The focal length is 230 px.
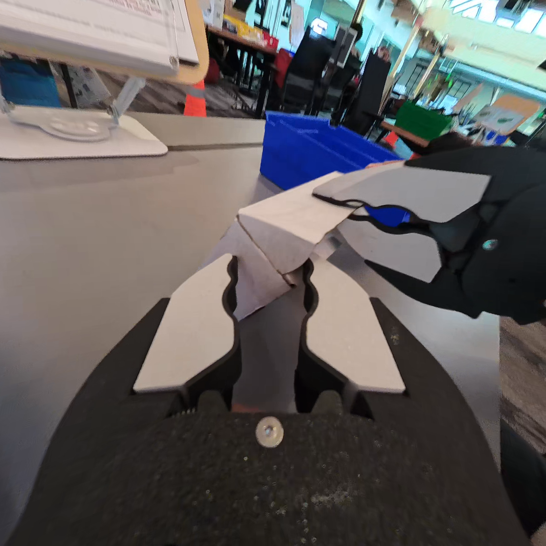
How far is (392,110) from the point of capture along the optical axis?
4.735 m

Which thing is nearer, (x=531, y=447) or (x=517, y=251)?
(x=517, y=251)

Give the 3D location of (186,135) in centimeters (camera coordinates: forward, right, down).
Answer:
(49.1, -18.5, -29.4)

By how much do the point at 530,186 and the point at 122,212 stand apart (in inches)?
13.54

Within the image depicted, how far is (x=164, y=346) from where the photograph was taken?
72mm

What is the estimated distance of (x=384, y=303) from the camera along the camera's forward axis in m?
0.299

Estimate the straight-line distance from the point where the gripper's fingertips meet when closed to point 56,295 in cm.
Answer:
18.0

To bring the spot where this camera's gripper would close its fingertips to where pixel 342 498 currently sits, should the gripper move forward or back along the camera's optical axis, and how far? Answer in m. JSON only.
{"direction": "back", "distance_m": 0.103}

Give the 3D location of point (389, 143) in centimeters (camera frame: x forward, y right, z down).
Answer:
(438.4, 222.3, -248.4)

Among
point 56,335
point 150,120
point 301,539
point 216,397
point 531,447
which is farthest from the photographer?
point 150,120

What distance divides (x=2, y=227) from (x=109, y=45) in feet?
0.735

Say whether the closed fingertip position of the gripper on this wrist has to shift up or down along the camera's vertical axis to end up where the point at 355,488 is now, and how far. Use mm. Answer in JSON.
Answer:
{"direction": "down", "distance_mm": 49}

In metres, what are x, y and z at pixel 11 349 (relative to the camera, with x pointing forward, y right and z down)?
(0.152, -0.174, 0.051)

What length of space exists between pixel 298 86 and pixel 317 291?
3193mm

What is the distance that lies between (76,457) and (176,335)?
34 mm

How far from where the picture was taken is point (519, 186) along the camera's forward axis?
0.365 feet

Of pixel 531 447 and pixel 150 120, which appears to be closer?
pixel 531 447

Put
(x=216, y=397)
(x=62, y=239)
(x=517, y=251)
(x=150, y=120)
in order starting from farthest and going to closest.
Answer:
(x=150, y=120) > (x=62, y=239) > (x=517, y=251) > (x=216, y=397)

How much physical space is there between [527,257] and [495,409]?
0.689 feet

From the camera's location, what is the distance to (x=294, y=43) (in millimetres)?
3129

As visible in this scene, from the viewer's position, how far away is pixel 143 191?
12.31 inches

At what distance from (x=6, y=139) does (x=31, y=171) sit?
0.258 feet

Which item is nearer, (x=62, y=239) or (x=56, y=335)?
(x=56, y=335)

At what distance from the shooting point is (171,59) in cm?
30.1

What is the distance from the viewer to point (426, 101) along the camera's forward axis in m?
4.961

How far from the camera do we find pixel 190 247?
10.48 inches

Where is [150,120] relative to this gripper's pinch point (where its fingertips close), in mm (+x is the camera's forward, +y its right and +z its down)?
(348, -262, -316)
